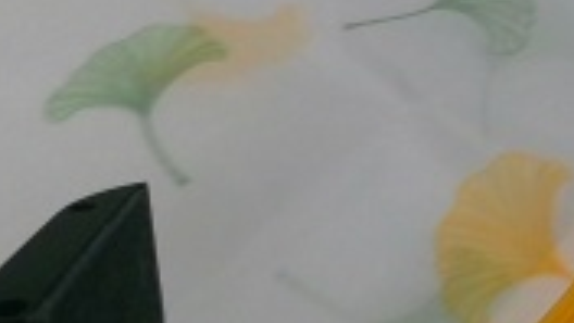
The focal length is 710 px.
The spot at pixel (66, 141) appears at a camera distance of 21 centimeters.
The segment joining the spot at pixel (53, 73) and the spot at pixel (357, 321) has a length of 13 centimeters.
In this image, the depth of the spot at pixel (516, 207) is roughly 19 centimeters.
Comparing how far the spot at pixel (278, 265) and the spot at pixel (53, 73) are from the camera, the farther is the spot at pixel (53, 73).
